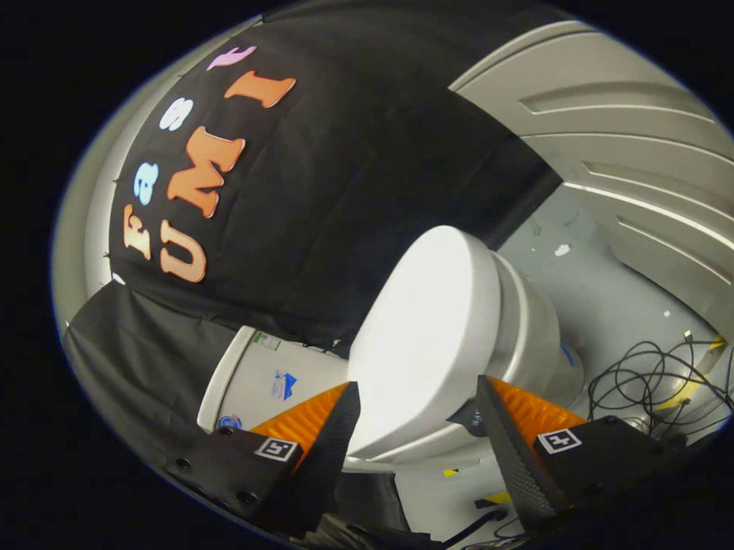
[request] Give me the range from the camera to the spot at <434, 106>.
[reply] 724 mm
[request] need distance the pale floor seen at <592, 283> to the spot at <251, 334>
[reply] 970 mm
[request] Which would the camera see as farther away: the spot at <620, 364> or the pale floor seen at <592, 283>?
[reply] The pale floor seen at <592, 283>
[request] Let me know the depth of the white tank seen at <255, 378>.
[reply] 500 mm
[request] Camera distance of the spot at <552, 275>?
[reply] 665 mm
